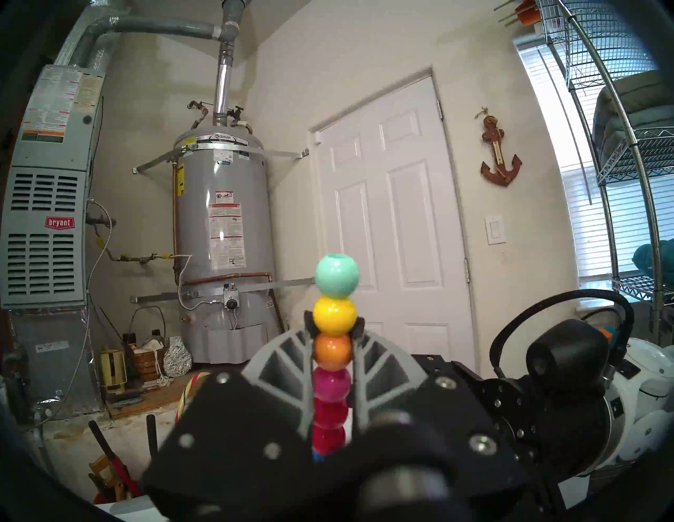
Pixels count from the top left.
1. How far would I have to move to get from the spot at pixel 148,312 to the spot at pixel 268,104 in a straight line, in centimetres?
roughly 176.8 cm
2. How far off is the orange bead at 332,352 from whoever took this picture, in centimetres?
roughly 9.8 cm
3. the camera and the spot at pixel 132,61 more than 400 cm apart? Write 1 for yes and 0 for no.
0
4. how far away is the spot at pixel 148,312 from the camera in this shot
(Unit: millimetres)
roughly 1465 mm
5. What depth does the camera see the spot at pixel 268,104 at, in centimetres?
roughly 195.0 cm
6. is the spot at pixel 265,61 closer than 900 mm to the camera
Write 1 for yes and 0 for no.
0
